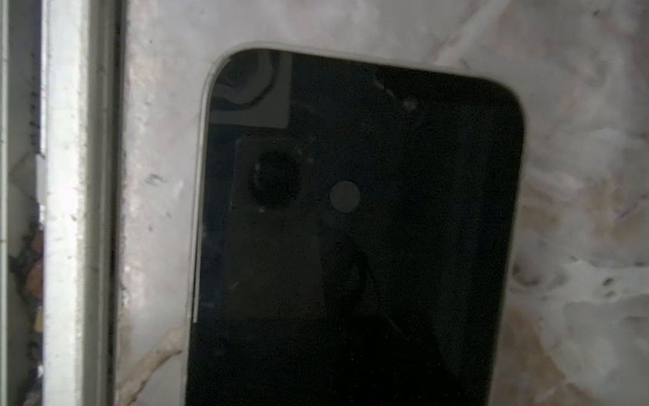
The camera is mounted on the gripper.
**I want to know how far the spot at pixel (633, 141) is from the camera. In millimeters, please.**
Roughly 108 mm.

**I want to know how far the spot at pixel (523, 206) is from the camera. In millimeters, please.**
Roughly 105 mm.

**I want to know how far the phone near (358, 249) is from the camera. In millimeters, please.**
Roughly 95 mm.

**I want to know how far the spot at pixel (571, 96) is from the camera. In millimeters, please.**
Roughly 106 mm.

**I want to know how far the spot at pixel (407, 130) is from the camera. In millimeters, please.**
Roughly 95 mm.

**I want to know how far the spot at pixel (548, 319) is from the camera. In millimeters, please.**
Roughly 106 mm.

